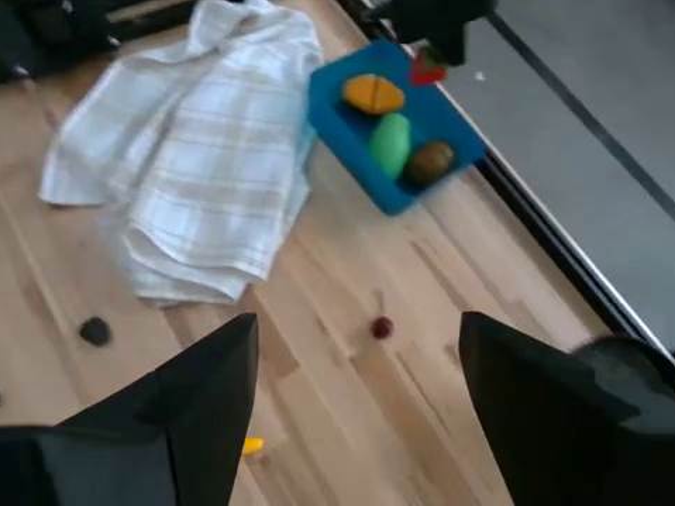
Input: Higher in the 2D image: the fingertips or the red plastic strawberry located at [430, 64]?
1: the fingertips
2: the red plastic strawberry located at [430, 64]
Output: 2
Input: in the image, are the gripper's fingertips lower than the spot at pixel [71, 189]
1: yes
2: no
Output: 1
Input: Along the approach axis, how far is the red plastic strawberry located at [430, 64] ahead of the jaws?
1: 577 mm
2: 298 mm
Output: 2
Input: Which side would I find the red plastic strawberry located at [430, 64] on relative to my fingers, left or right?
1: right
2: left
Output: 1
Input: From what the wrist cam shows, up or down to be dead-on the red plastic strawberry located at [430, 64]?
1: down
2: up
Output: 2
